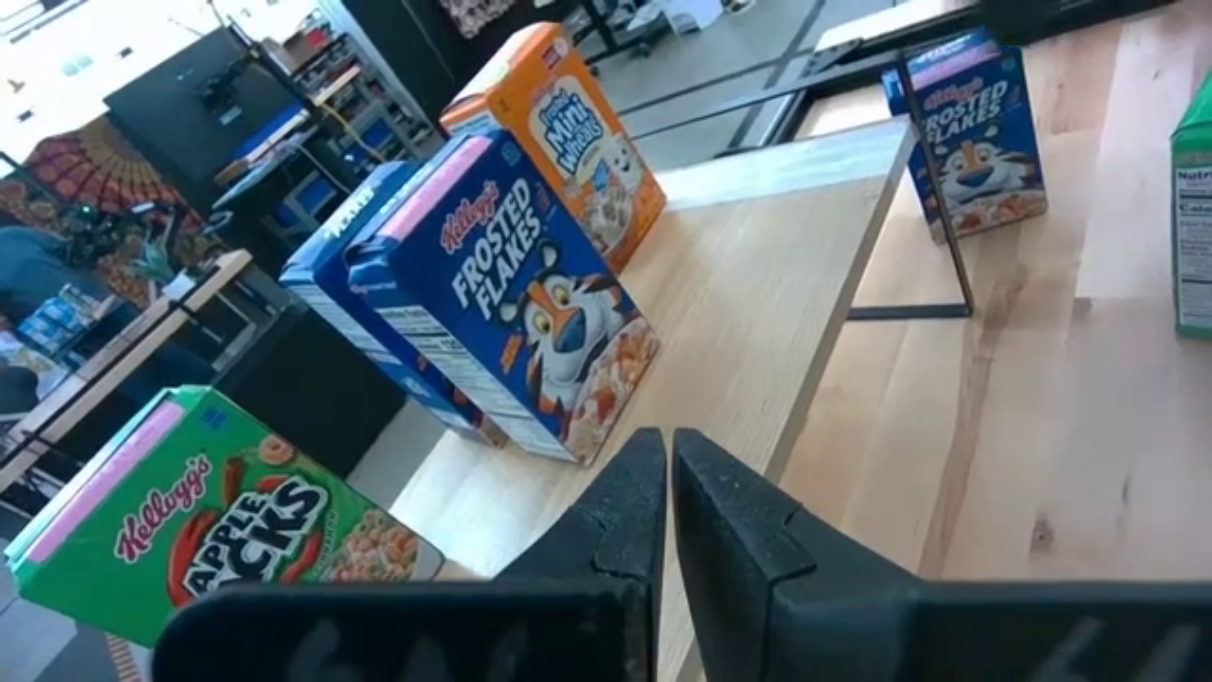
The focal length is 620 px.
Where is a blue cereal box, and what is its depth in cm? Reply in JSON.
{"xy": [481, 275], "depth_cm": 21.7}
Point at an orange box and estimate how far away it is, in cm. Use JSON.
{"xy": [533, 93], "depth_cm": 31.0}
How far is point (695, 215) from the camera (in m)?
0.354
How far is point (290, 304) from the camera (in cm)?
247.8
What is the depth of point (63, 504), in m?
0.184
